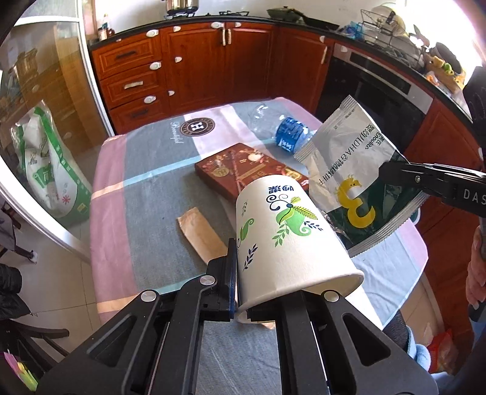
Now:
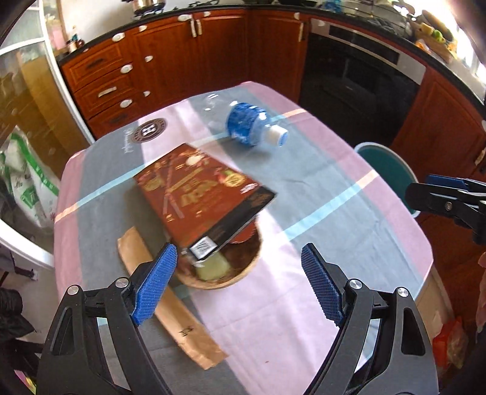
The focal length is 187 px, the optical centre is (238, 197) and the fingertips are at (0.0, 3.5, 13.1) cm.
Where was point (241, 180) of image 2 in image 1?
[299, 176]
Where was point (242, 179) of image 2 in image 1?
[299, 176]
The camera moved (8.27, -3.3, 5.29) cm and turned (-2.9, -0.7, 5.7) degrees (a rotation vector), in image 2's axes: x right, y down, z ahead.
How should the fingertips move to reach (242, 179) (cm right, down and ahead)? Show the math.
In image 1: (299, 176)
Lens distortion: too large to triangulate
Estimated depth ≈ 20.0 cm
Right of the camera = (x − centre x) × depth ÷ focal length = (242 − 238) × 20.0 ÷ 187 = 0.4 cm
Down from the camera = (y − centre y) × depth ÷ focal length = (179 − 197) × 20.0 ÷ 187 = -1.9 cm
Offset = (right, down, depth) − fingertips = (0.4, -1.9, 20.0) − (0.0, 3.5, 13.1) = (0.4, -5.4, 6.9) cm
Between the fingers? no
